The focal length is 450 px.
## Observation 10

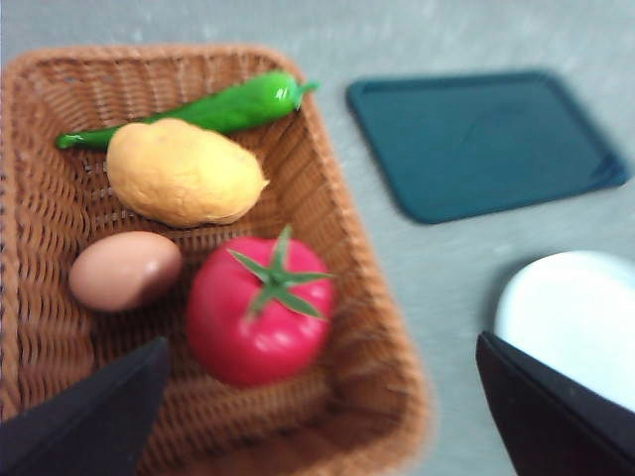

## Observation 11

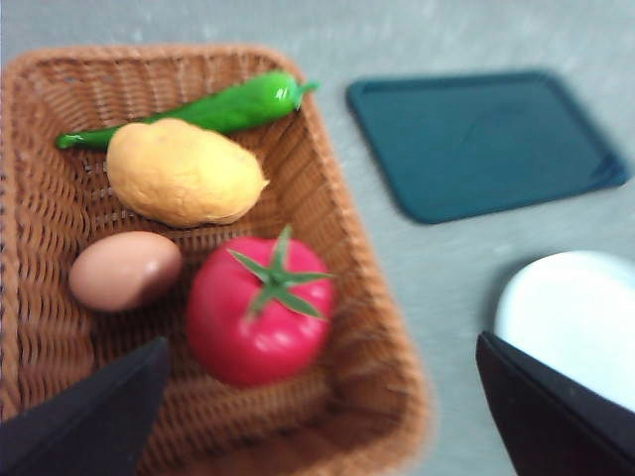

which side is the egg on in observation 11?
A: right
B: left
B
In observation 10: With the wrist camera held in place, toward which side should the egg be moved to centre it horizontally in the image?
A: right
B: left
A
